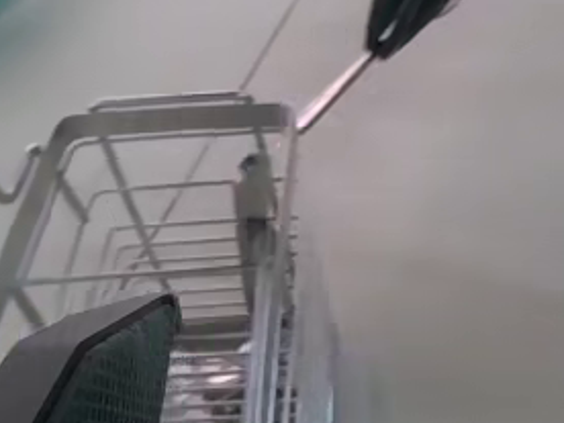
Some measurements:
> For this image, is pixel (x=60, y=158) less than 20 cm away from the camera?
no
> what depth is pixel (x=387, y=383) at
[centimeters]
It's 33.7 cm away.
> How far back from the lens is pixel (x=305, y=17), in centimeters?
Depth: 56.3 cm.
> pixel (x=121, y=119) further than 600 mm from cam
no
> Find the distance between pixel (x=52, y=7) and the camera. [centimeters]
Its depth is about 63.5 cm.
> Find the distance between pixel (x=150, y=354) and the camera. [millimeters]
92 mm from the camera.
